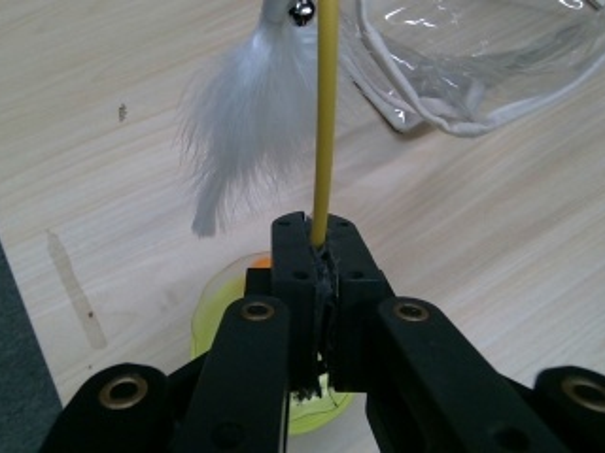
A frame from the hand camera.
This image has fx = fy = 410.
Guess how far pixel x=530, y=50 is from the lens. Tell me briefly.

That's 14.4 in.

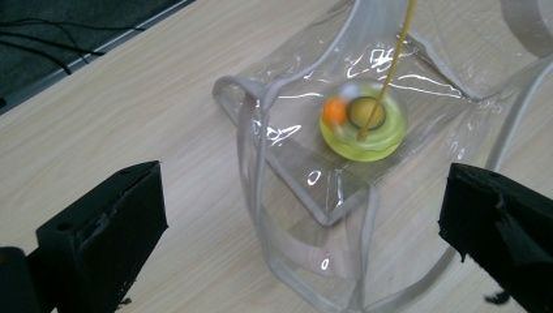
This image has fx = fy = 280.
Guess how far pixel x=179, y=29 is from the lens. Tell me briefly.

That's 14.8 in.

